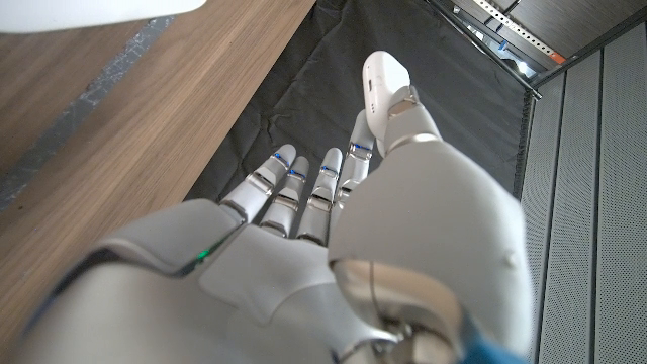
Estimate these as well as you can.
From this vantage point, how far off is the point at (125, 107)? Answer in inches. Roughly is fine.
I'd estimate 9 in.
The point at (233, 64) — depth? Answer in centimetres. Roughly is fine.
Roughly 38 cm.
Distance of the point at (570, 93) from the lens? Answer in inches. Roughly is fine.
Close to 58 in.
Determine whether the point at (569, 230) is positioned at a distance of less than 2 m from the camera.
yep
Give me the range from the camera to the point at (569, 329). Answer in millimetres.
Somewhere near 959 mm.
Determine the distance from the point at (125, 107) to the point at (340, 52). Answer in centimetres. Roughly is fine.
Around 55 cm, point to point.
